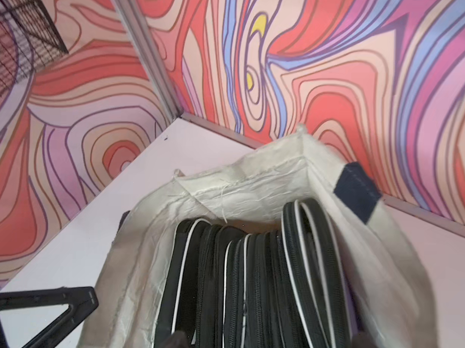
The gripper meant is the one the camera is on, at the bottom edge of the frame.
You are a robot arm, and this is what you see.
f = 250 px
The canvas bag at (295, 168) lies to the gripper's right.
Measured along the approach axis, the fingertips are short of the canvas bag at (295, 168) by 18 cm.
